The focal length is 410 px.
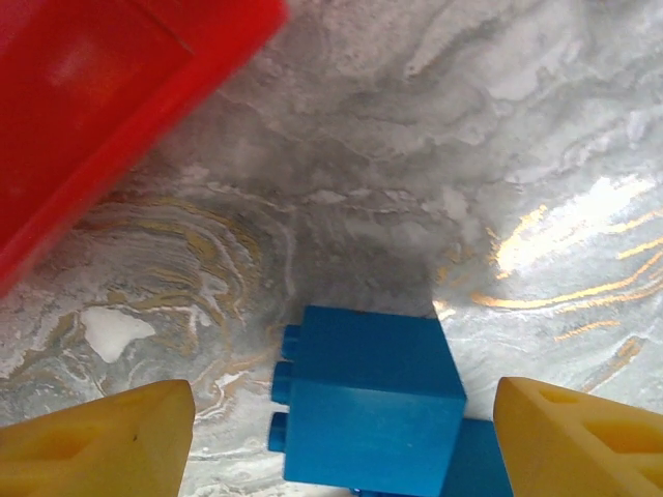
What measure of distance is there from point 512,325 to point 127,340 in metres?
0.11

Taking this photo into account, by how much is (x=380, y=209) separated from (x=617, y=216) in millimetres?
60

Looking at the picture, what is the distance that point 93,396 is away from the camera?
0.429 feet

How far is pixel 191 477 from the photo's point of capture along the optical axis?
0.14 meters

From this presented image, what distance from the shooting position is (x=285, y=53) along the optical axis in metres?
0.09

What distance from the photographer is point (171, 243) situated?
0.11 m

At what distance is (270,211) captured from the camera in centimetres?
10.5

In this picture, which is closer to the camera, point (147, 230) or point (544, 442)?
point (544, 442)

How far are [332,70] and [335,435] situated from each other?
0.08m

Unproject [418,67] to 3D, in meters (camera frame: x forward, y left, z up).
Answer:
(0.091, -0.018, 0.041)

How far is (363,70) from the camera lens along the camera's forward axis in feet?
0.30

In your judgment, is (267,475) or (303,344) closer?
(303,344)

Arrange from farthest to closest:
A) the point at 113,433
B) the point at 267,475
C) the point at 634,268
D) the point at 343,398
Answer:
the point at 267,475
the point at 634,268
the point at 343,398
the point at 113,433

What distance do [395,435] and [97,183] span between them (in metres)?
0.08

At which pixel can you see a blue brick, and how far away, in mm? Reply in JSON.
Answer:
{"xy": [368, 409], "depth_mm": 88}

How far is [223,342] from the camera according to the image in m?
0.12

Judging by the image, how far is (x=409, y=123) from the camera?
9.6 centimetres

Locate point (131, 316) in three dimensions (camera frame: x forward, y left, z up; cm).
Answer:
(11.8, 6.0, -2.0)
